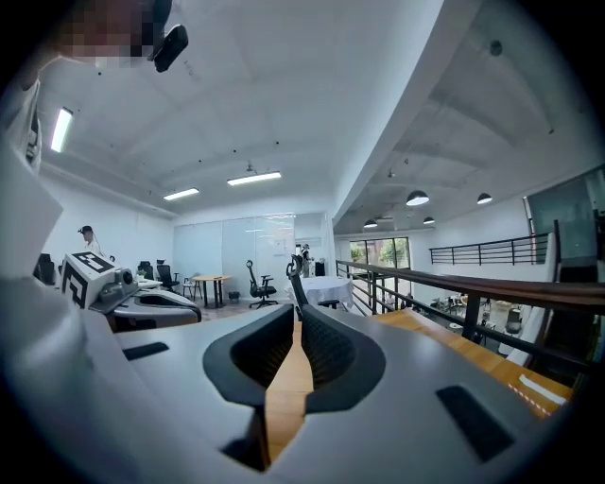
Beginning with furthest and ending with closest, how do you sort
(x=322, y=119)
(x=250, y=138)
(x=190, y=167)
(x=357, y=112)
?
(x=190, y=167) → (x=250, y=138) → (x=322, y=119) → (x=357, y=112)

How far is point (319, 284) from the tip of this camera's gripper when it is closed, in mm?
2093

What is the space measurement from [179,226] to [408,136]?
7.34 meters

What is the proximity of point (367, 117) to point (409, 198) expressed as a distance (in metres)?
2.27

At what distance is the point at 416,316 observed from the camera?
687 mm

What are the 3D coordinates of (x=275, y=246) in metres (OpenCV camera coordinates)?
(-0.723, 0.207, 3.922)

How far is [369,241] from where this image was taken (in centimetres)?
626.8

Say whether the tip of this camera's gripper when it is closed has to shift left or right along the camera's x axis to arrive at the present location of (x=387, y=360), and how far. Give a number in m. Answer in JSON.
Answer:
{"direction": "right", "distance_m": 0.046}

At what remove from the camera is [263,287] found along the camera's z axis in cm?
314.9

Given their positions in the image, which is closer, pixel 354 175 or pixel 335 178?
pixel 354 175

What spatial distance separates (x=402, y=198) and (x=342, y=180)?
15.691 feet

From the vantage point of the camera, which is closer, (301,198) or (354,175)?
(354,175)

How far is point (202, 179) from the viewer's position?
11.893 ft

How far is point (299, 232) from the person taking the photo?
4169mm

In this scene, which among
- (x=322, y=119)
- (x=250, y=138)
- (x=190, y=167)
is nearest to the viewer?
(x=322, y=119)

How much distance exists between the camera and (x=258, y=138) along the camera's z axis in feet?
8.94

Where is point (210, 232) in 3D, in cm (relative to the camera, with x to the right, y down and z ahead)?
(-290.6, -21.5, 410.3)

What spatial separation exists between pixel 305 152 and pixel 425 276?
3413 millimetres

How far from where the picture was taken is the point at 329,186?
13.091ft

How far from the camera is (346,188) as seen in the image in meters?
2.35

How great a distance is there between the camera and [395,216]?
17.485 ft

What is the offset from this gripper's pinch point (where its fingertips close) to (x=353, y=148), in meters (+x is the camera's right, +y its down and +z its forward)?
(0.730, -1.318, 1.645)

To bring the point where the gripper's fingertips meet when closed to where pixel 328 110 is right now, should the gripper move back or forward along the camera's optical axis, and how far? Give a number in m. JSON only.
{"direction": "forward", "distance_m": 1.985}

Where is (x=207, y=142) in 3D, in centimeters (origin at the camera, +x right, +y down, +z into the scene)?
(-215.9, -222.0, 255.8)

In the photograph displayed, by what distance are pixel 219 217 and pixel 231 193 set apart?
86.3 centimetres

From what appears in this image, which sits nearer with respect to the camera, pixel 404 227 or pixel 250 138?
pixel 250 138

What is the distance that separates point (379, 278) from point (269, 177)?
6972 mm
